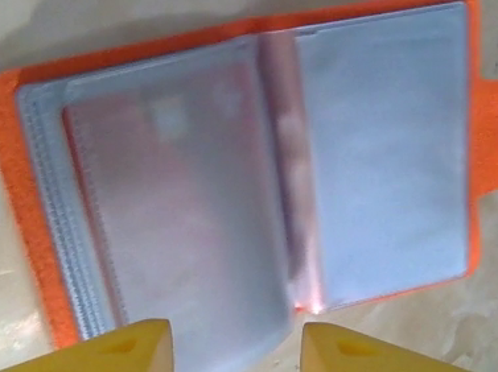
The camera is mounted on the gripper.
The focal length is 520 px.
**Tell me whether the jaws would still fall short of the reddish card at (176, 219) once pushed 1.4 inches along their axis.
1: Yes 2: No**
1

**Tell me whether the jaws would still fall short of the card holder at (374, 139) once pushed 7.2 inches along their axis.
1: Yes 2: No**
2

**Which way, and how far, should the hand shift sideways to be centered on the reddish card at (176, 219) in inches?**
Left by 0.6 inches

**In image terms, is the card holder at (374, 139) left of the end effector?
1: Yes 2: No**
2

